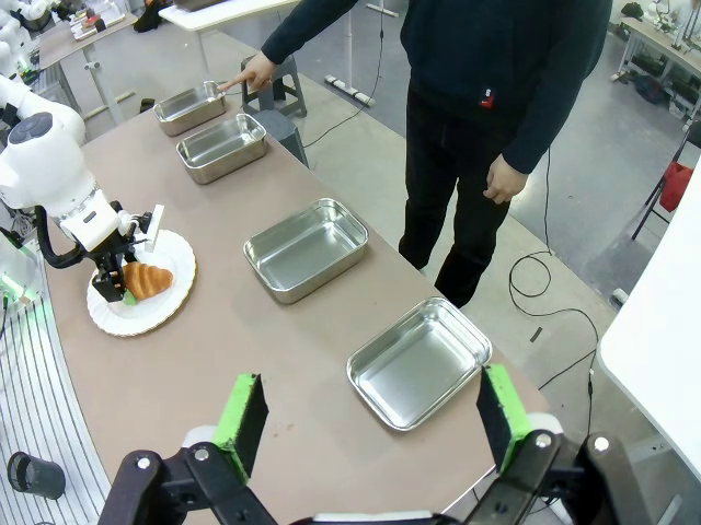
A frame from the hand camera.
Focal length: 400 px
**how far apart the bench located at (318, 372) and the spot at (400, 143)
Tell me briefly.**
approx 197.2 centimetres

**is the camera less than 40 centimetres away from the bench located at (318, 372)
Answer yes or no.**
No.

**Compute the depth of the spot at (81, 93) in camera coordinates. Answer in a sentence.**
It's about 285.7 centimetres away.

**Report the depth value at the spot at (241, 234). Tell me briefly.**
Approximately 71.1 centimetres.

